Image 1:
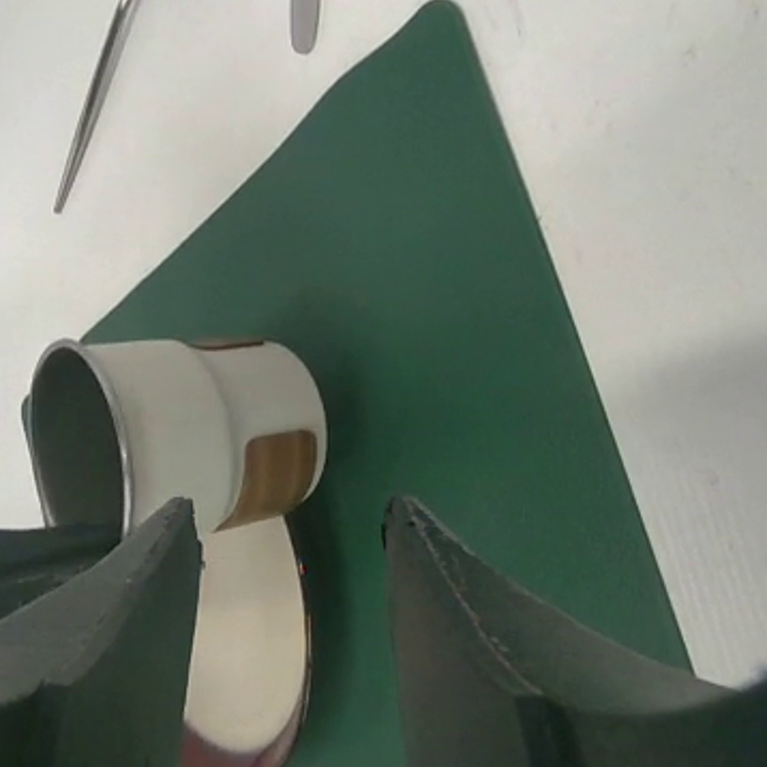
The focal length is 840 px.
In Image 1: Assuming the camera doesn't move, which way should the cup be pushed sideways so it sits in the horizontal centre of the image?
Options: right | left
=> right
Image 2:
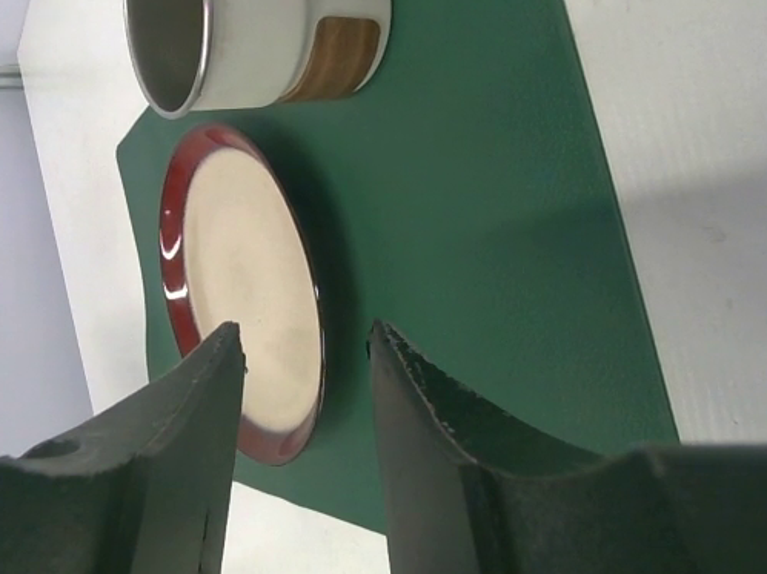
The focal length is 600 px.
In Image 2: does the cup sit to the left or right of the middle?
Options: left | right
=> left
